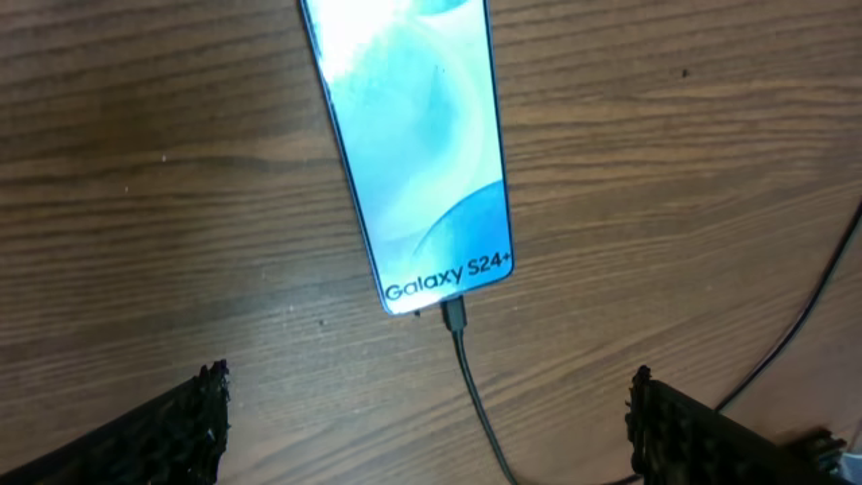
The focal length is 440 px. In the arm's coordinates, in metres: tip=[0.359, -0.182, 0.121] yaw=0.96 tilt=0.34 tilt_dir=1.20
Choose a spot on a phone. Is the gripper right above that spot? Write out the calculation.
Phone: pixel (402, 49)
Where the gripper would land: (343, 218)
Gap right in the image: about 0.027 m
Gap up in the image: about 0.074 m
Image right, in the arm's axes = (cos(yaw), sin(yaw)) = (cos(0.96), sin(0.96)) = (0.574, 0.819)
Image up, in the arm's axes = (-sin(yaw), cos(yaw)) = (-0.819, 0.574)
Move = gap right * image right + gap up * image up = 0.027 * (0.574, 0.819) + 0.074 * (-0.819, 0.574) = (-0.045, 0.065) m
New position = tip + move = (0.359, -0.182) + (-0.045, 0.065) = (0.314, -0.117) m
Length of the move = sqrt((-0.045)^2 + 0.065^2) = 0.079 m
Lined up (within 0.02 m)? 0.079 >= 0.02, so no
